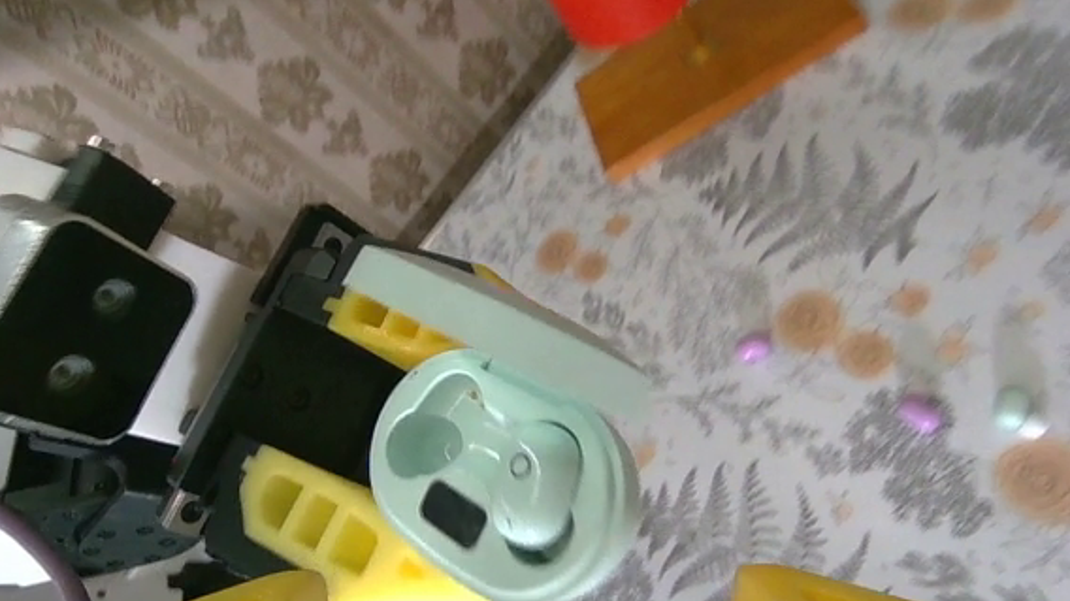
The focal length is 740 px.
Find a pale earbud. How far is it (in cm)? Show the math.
Pixel: (539, 483)
Opposite edges: (524, 546), (550, 423)
Span in pixels = sqrt((550 - 524)^2 + (546 - 423)^2) = 126 px
True span: about 2.2 cm
Distance = focal length * true span / span in pixels = 740 * 2.2 / 126 = 12.9 cm
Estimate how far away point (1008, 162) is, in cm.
41.8
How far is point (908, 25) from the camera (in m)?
0.497
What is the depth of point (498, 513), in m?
0.131
